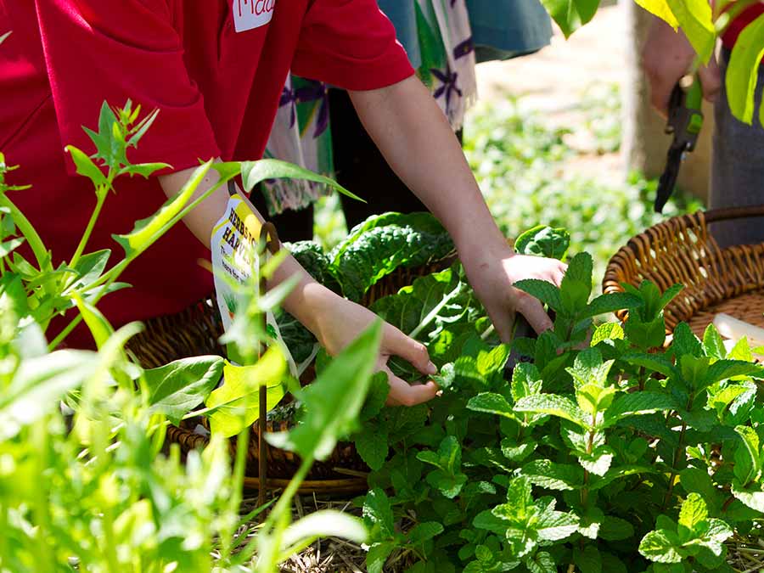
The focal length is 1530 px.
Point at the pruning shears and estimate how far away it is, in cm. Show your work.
Location: (681, 136)
Edge pixels: (659, 212), (694, 77)
Span in pixels = sqrt((694 - 659)^2 + (212 - 77)^2) = 139 px
Physical span: about 21.1 cm
Distance = focal length * physical span / span in pixels = 1530 * 21.1 / 139 = 232.3 cm
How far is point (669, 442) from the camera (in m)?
1.50
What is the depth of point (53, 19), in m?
1.56
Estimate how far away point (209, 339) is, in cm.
190.1
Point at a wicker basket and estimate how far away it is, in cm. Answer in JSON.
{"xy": [755, 263], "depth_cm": 227.1}
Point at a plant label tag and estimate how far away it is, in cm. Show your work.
Location: (240, 267)
Edge pixels: (230, 196), (295, 377)
Span in pixels = sqrt((295 - 230)^2 + (377 - 196)^2) = 192 px
Physical span: about 17.7 cm
Distance = focal length * physical span / span in pixels = 1530 * 17.7 / 192 = 141.0 cm
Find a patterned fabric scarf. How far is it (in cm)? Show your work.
Location: (300, 143)
Edge pixels: (290, 208), (309, 80)
Span in pixels = sqrt((309 - 290)^2 + (208 - 80)^2) = 129 px
Physical span: about 20.3 cm
Distance = focal length * physical span / span in pixels = 1530 * 20.3 / 129 = 240.8 cm
